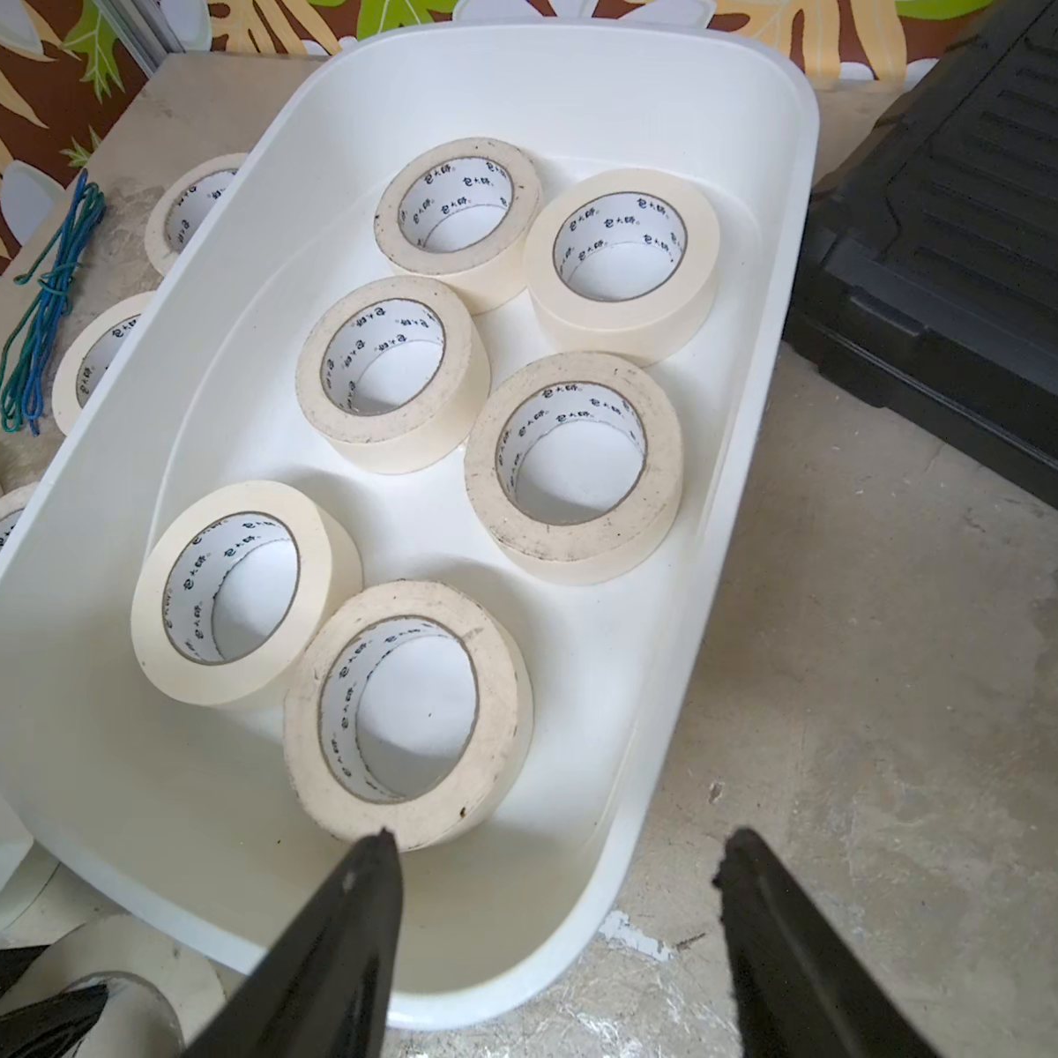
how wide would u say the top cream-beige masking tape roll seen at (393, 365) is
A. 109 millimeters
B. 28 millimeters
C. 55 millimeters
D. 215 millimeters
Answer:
A
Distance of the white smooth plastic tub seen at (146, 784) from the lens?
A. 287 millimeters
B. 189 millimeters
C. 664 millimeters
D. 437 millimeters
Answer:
A
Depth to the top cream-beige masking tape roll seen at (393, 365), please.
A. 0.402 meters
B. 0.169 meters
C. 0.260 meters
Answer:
A
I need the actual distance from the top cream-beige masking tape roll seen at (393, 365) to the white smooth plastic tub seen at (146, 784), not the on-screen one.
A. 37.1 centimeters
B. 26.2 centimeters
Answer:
B
